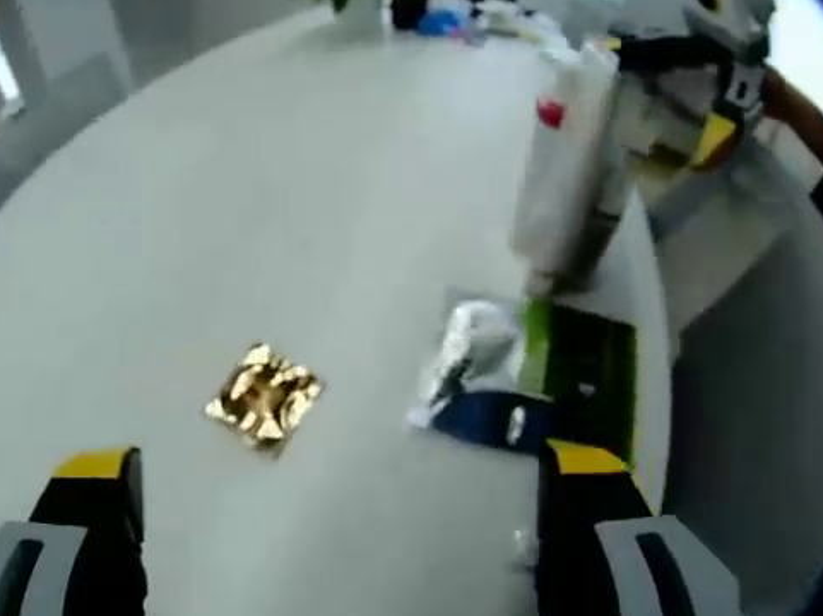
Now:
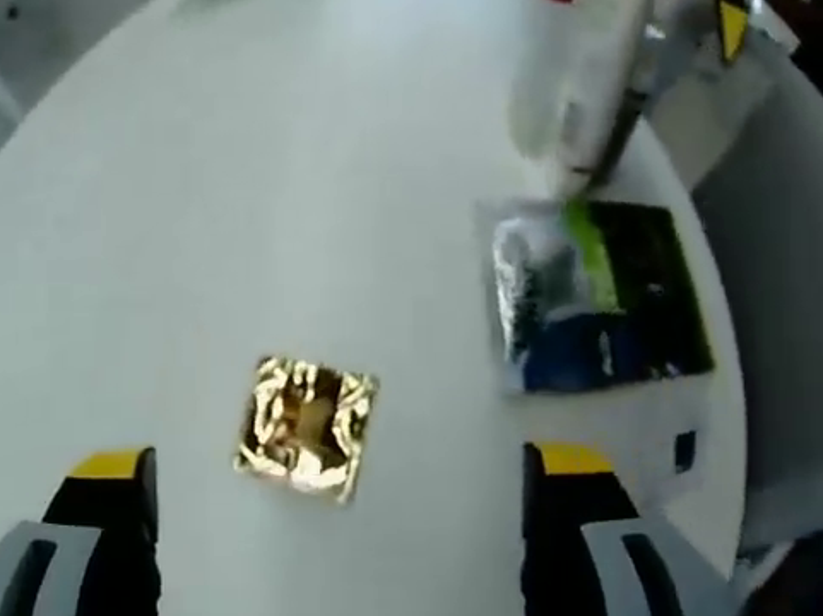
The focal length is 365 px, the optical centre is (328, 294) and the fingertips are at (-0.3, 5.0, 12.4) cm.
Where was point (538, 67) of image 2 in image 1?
[531, 181]
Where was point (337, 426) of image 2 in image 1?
[286, 407]
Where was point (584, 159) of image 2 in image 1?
[546, 266]
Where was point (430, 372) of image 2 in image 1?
[365, 391]
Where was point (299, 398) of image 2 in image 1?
[268, 378]
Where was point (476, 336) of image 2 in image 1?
[410, 380]
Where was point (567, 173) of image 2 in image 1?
[533, 275]
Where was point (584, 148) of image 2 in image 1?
[545, 256]
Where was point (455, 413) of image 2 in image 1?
[372, 426]
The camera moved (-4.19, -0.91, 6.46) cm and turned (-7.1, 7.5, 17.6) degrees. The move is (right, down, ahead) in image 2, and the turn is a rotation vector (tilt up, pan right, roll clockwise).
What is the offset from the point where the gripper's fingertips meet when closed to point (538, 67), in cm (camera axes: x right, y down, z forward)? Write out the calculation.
Same point in image 1: (531, 181)
Lens distortion: too large to triangulate
Depth ≈ 15.4 cm
Right of the camera ≈ 12.1 cm
Down from the camera ≈ -13.1 cm
Offset = (right, down, depth) - fingertips = (12.1, -13.1, 15.4) - (-0.3, 5.0, 12.4) = (12.4, -18.1, 3.0) cm
Is that point where the fingertips would close? no
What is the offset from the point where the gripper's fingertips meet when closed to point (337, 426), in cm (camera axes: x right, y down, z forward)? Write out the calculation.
Same point in image 1: (286, 407)
Lens distortion: small
Without the rotation = (286, 407) rotated by (7.1, -7.5, -17.6) degrees = (269, 376)
Disparity in x = 269 - 337 = -68 px
Pixels from centre = 269 - 328 = -59 px
Depth = (focal length * move right - pixels from centre * move ahead) / disparity = (365 * (-4.19) - (-59) * 6.46) / (-68) = (-1529.35 - (-381.14)) / (-68) = -1148.21 / (-68) = 16.9 cm
Right of the camera ≈ 0.4 cm
Down from the camera ≈ 6.4 cm
Offset = (right, down, depth) - fingertips = (0.4, 6.4, 16.9) - (-0.3, 5.0, 12.4) = (0.7, 1.4, 4.5) cm
Is that point where the fingertips would close? no
